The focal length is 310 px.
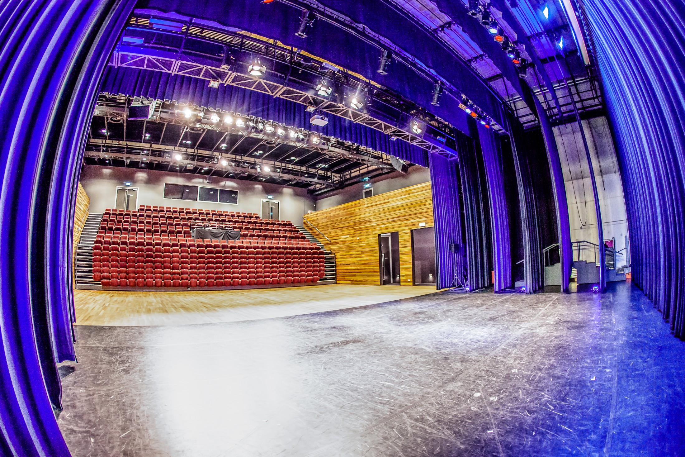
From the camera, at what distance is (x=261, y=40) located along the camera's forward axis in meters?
5.77

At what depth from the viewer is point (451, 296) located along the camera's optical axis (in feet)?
25.0

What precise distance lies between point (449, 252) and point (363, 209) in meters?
4.71

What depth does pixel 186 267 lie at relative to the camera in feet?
36.4

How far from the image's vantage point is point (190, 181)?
15.7 metres

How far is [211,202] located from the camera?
1605 cm

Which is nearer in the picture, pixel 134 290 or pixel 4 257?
pixel 4 257

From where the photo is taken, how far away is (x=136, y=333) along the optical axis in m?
3.69

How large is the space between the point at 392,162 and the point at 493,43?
6602 mm

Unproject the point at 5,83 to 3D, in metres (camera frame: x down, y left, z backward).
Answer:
(-0.58, 1.36, -1.24)

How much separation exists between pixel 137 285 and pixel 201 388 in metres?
10.1

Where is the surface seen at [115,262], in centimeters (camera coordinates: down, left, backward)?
(109, 735, -1003)

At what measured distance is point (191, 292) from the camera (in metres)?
10.3

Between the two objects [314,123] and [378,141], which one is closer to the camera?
[314,123]

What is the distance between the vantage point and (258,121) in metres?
8.99

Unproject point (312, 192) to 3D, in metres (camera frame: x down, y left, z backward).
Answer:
(-2.23, 1.84, -18.94)

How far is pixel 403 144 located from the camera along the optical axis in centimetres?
953

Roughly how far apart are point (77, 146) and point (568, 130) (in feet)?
37.1

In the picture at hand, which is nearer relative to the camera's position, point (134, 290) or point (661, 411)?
point (661, 411)

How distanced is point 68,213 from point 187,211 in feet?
39.8

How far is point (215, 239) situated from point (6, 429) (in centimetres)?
1199

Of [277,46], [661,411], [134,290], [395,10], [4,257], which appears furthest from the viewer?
[134,290]

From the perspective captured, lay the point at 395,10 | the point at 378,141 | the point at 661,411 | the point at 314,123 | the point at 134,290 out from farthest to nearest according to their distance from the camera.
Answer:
the point at 134,290 > the point at 378,141 > the point at 314,123 > the point at 395,10 > the point at 661,411
